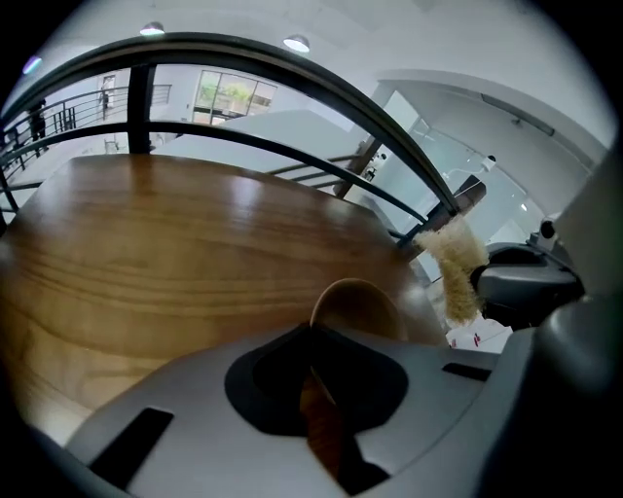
Input: Taking depth into account, what's the distance between pixel (408, 147) and pixel (282, 118)?
A. 276.8cm
B. 91.4cm
C. 159.1cm
D. 52.6cm
Output: C
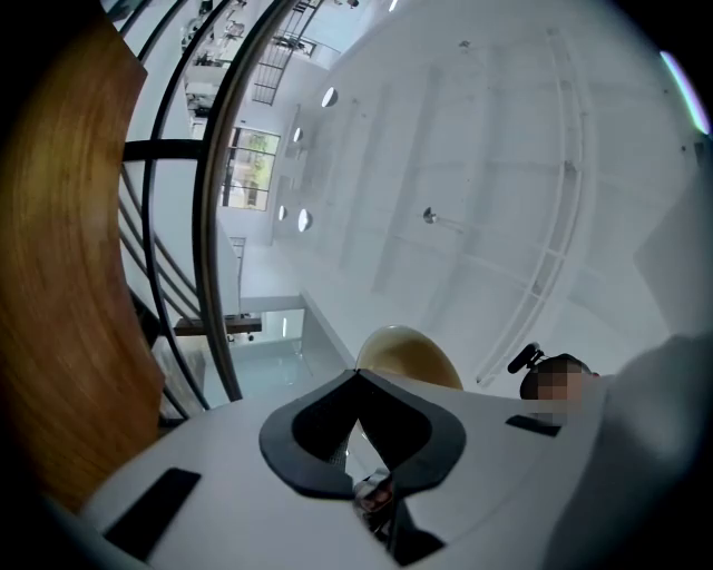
Input: Taking depth into account, what's the distance between pixel (402, 176) and pixel (252, 291)?
A. 203.2cm
B. 107.0cm
C. 56.4cm
D. 385.8cm
Output: D
